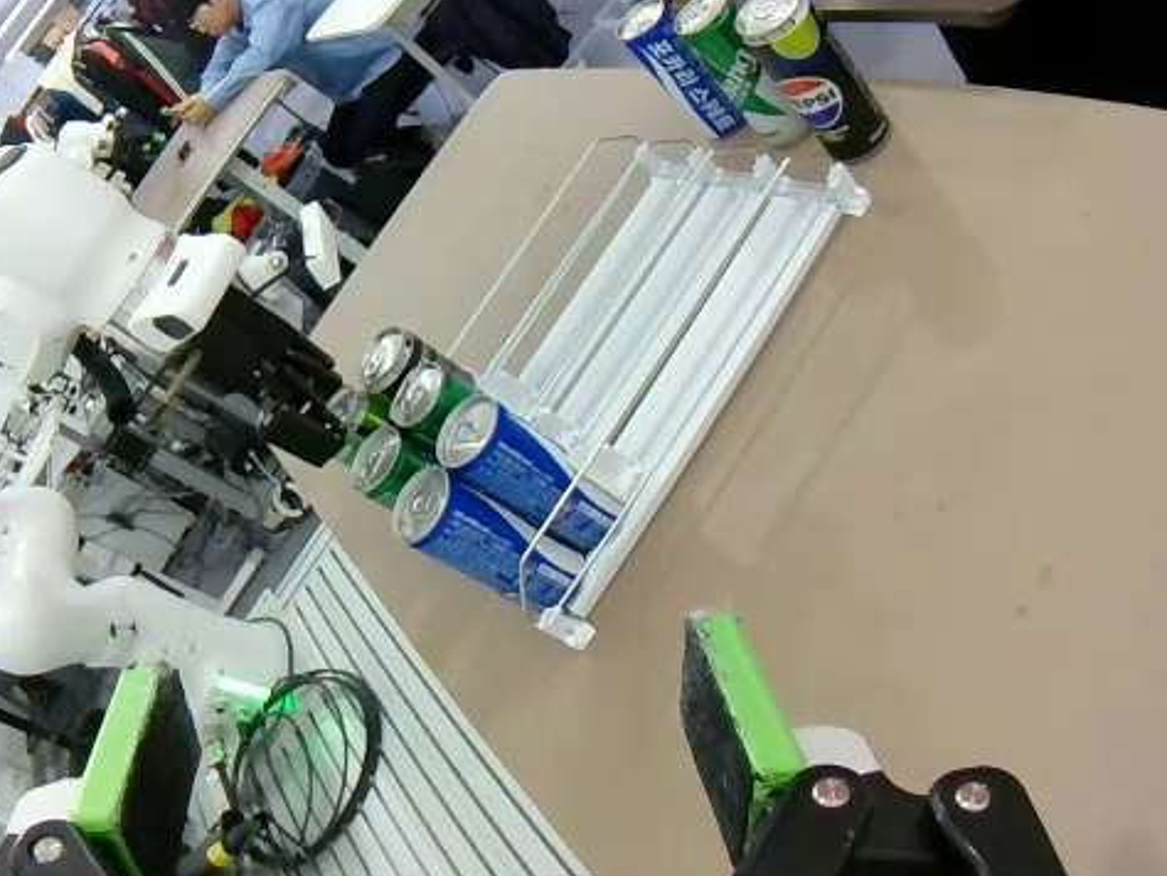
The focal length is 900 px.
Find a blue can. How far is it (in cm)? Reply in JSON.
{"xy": [441, 517], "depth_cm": 52.8}
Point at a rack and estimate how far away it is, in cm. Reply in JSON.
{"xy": [678, 276], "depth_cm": 69.4}
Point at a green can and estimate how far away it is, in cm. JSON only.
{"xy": [705, 23], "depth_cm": 62.8}
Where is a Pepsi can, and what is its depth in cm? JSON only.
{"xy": [781, 25], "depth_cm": 54.4}
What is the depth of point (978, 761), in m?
0.365
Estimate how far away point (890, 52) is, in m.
1.960
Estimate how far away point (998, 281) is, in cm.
48.4
